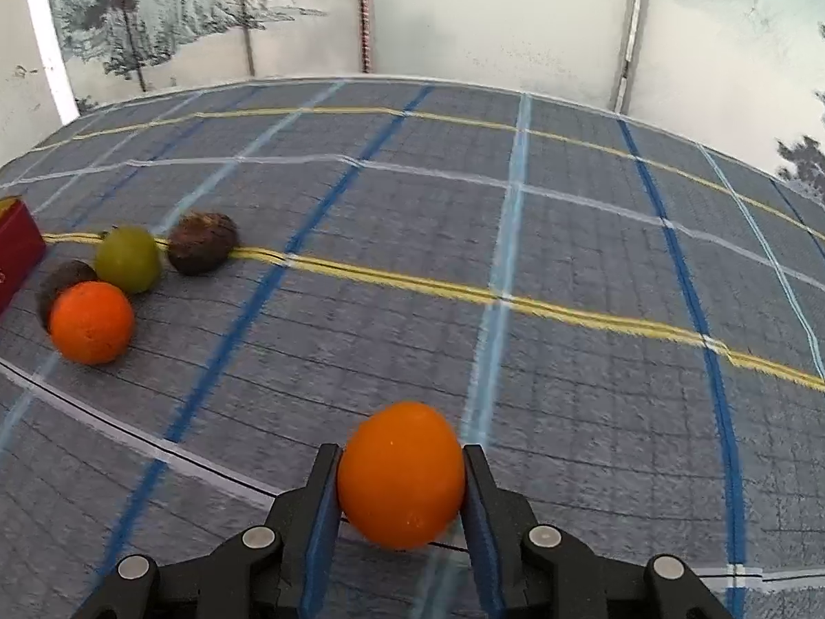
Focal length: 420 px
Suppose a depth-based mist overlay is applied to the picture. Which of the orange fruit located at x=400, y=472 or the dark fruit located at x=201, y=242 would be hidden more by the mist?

the dark fruit

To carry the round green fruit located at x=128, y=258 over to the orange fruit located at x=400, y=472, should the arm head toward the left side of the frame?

no

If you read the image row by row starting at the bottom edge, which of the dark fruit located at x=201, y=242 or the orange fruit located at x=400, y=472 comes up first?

the orange fruit

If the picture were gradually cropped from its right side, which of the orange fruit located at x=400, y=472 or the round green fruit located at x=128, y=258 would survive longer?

the round green fruit

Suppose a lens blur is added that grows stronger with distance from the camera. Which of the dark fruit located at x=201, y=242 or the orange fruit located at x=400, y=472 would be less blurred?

the orange fruit

